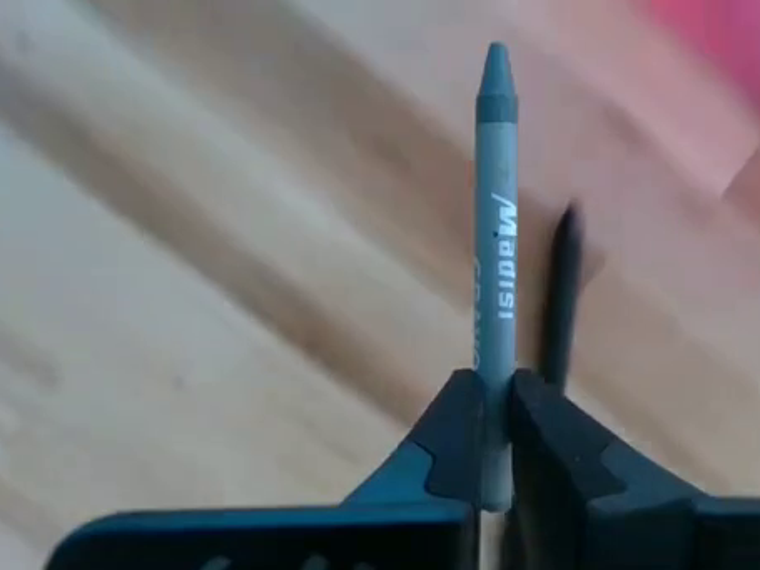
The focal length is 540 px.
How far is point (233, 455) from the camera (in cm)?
17.6
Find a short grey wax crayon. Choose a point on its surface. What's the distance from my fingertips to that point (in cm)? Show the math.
Where the fingertips would meet: at (501, 394), depth ≈ 10.9 cm
Short grey wax crayon: at (495, 102), depth ≈ 9.6 cm
Ahead = object depth − fingertip depth = 9.6 − 10.9 = -1.3 cm
Right of the fingertips ≈ -0.2 cm
Down from the fingertips ≈ -5.4 cm
Distance = √(ahead² + right² + down²) = √((-1.3)² + (-0.2)² + (-5.4)²) = 5.6 cm
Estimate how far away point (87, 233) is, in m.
0.17
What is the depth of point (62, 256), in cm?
17.0
